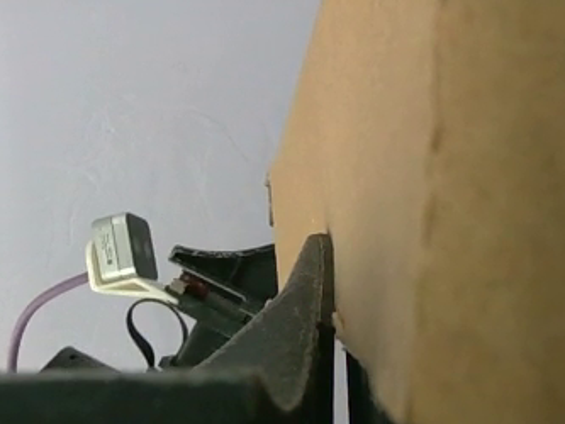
nearer item, the spot at pixel (82,419) vs the spot at pixel (163,175):
spot at pixel (82,419)
camera-to-spot at pixel (263,163) distance (mm):
711
camera range to the spot at pixel (290,294) (mm):
110
camera proximity the spot at pixel (221,19) vs the spot at pixel (16,394):
spot at pixel (16,394)
camera range to the spot at pixel (223,21) (mm):
726
the spot at pixel (263,163) / the spot at pixel (163,175) distance (mm):
104
